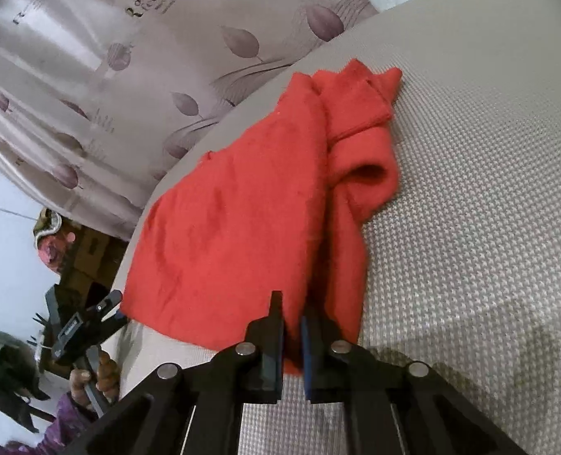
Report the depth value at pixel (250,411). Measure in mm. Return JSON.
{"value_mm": 117}
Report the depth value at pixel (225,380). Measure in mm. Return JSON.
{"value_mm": 63}
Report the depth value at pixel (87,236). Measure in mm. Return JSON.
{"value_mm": 1010}
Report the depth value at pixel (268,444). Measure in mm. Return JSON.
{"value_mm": 97}
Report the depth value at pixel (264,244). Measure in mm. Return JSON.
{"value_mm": 150}
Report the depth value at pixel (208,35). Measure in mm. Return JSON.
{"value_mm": 359}
